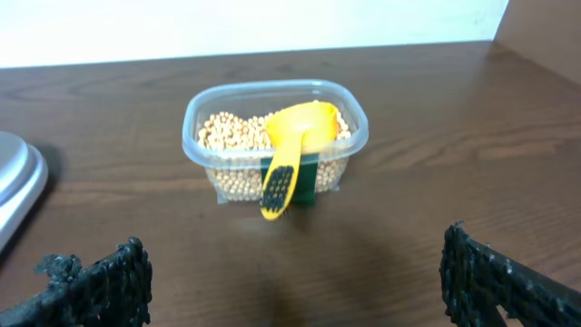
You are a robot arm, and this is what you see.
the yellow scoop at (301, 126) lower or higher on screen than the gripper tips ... Higher
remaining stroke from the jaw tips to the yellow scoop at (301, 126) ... 6.3in
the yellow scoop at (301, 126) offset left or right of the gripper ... Right: 0.4in
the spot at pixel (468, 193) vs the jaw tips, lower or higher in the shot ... Higher
